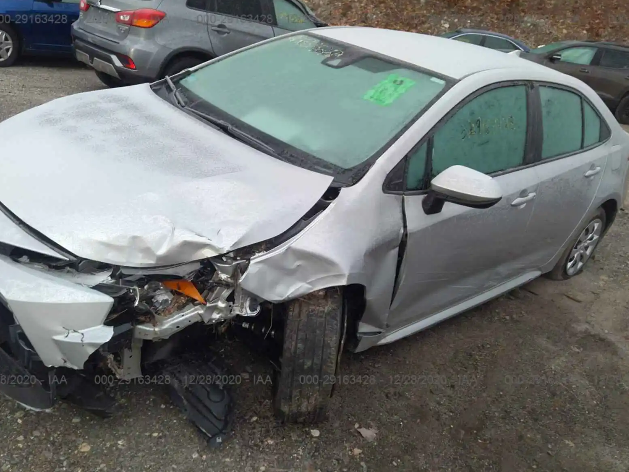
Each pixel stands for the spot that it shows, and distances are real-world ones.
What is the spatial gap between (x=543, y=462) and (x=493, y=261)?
1.08 metres

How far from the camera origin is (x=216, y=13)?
22.6 ft

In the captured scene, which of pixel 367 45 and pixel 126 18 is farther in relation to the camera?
pixel 126 18

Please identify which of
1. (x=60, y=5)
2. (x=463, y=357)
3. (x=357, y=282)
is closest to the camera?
(x=357, y=282)

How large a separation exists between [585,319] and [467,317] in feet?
3.05

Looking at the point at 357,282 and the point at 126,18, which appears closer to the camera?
the point at 357,282

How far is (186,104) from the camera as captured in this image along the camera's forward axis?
3.26 metres

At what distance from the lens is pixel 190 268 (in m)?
2.19

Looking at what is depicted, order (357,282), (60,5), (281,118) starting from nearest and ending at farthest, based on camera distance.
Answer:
1. (357,282)
2. (281,118)
3. (60,5)

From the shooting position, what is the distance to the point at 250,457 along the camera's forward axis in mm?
2547

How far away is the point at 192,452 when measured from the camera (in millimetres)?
2511

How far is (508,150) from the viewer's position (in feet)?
10.7

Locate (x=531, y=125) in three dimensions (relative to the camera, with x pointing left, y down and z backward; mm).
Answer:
(-1232, -628, -3387)

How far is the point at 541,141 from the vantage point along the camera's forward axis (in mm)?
3457

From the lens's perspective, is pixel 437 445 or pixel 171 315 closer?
pixel 171 315

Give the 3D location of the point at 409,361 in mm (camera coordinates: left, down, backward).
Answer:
(-541, 717, -3387)

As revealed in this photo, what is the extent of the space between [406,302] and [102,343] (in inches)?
59.4

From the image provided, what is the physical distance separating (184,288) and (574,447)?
2160 mm

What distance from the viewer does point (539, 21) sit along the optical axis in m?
18.0

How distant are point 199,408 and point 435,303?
4.46 feet

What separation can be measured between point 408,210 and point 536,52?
35.8ft

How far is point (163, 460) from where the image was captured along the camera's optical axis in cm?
245

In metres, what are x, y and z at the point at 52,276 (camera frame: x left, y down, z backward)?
(0.94, 0.14, -2.08)
